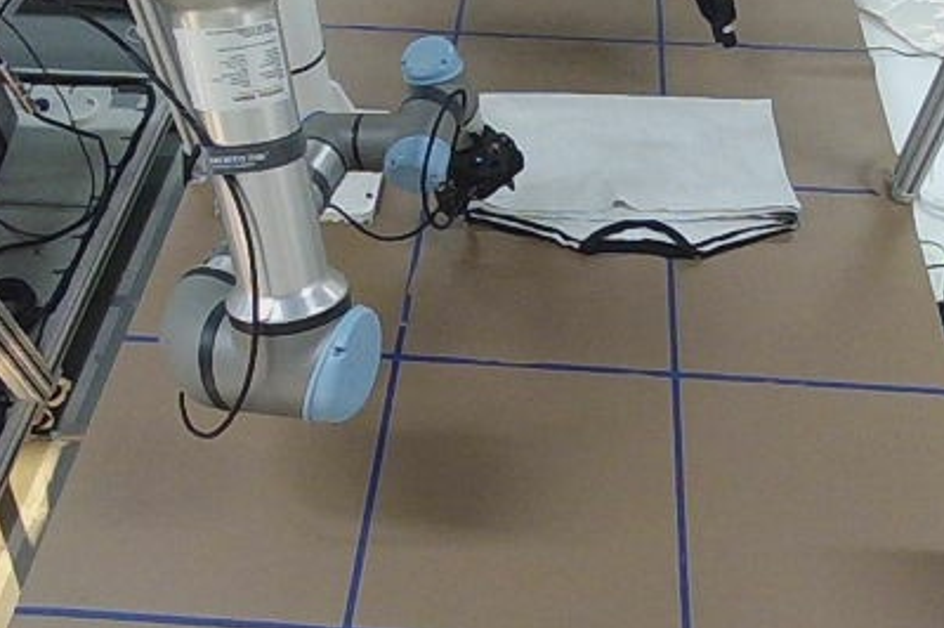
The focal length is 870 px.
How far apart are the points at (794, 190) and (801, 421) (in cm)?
45.5
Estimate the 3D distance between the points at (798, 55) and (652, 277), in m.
0.657
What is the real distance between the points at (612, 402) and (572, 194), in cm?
41.1
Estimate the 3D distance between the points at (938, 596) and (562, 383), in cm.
54.1
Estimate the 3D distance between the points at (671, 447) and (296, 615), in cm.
52.5
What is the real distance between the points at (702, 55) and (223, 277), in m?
1.145
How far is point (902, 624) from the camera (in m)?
1.029
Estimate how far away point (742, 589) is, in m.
1.056
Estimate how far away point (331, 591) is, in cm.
105.2
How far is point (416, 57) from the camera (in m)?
1.115
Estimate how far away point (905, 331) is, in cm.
128.5
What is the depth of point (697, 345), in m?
1.267
